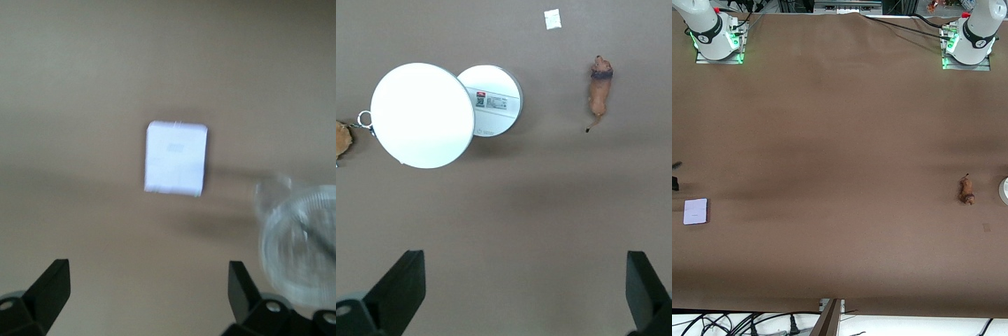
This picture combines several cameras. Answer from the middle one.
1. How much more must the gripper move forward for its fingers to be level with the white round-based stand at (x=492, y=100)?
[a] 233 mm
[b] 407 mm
b
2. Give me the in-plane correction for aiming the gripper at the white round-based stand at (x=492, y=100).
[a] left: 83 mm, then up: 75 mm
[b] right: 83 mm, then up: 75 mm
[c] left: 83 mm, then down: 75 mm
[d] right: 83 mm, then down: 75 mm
a
